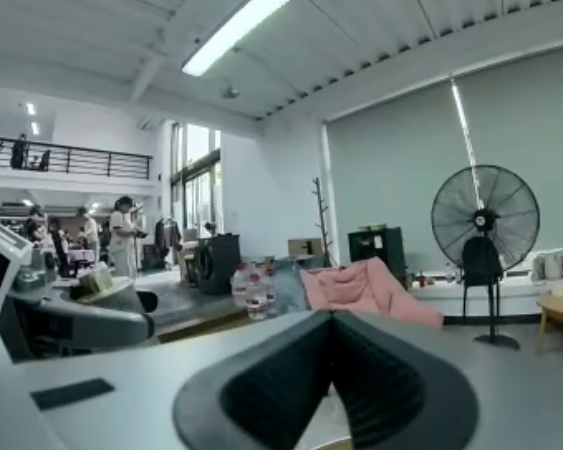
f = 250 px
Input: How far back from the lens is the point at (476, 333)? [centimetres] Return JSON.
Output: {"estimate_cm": 178.9}
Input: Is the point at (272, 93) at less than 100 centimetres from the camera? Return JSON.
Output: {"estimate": false}
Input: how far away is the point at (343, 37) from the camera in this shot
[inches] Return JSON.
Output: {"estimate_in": 77.9}
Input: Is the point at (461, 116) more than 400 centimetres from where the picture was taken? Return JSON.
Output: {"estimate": false}
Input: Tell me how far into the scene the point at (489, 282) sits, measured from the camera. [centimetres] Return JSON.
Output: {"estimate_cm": 148.6}
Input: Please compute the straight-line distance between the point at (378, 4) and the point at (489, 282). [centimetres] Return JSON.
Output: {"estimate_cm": 247.8}
